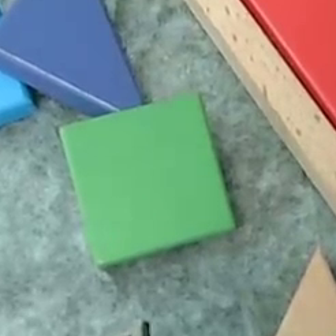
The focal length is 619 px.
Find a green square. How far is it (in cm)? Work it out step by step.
Location: (146, 179)
Edges: (77, 198), (217, 159)
Size in pixels = √((217 − 77)² + (198 − 159)²) = 145 px
Actual size ≈ 3.1 cm
Distance from the camera = focal length × actual size ÷ size in pixels = 619 × 3.1 ÷ 145 = 13.2 cm
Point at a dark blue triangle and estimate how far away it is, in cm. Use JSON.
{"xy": [64, 37], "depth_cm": 14.5}
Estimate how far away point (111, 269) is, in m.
0.145
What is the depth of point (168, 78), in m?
0.155
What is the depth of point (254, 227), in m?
0.146
